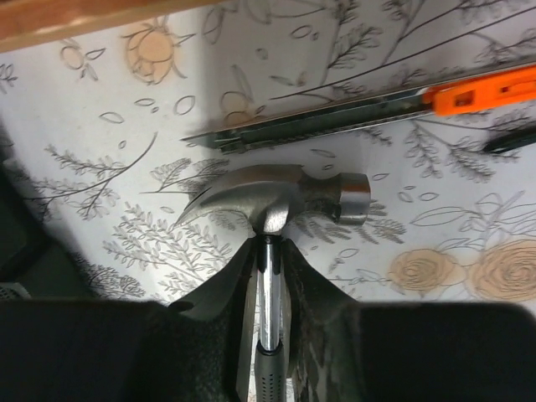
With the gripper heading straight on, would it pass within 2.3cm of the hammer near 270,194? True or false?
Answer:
False
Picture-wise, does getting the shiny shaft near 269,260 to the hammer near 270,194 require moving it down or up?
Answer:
Up
